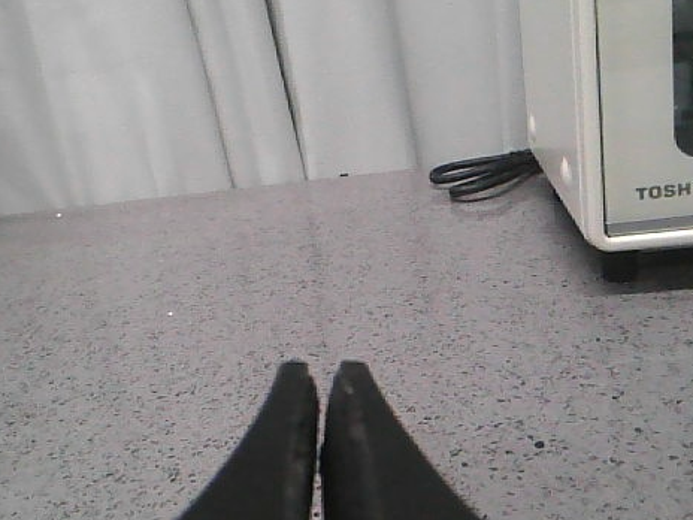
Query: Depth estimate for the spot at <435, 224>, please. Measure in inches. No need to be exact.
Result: That's 21 inches.
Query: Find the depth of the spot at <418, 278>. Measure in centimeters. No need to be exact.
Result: 44 centimeters or so.
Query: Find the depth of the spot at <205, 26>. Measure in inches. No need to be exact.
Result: Roughly 26 inches from the viewpoint.
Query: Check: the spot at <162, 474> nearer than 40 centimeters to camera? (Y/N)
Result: Y
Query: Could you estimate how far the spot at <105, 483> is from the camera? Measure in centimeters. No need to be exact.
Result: Close to 30 centimeters.
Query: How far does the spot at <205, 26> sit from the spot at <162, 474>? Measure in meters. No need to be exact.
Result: That's roughly 0.46 meters.
